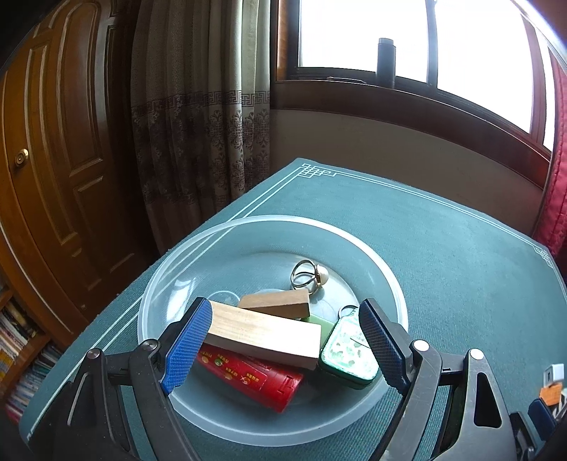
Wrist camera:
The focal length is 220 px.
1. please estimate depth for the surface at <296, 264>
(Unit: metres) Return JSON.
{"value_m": 0.235}
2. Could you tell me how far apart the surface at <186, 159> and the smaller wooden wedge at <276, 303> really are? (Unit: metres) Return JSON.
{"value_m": 0.766}
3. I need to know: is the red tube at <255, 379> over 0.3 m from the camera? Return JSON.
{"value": false}
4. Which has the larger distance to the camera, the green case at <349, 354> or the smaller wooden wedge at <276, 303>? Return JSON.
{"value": "smaller wooden wedge"}
